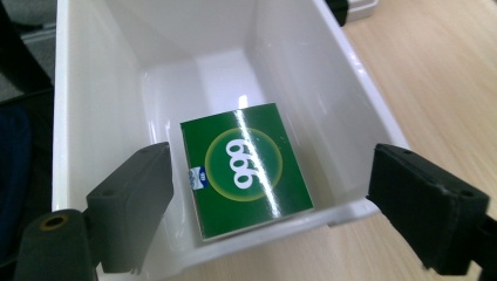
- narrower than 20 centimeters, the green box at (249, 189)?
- Yes.
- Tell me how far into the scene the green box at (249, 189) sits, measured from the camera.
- 170 millimeters.
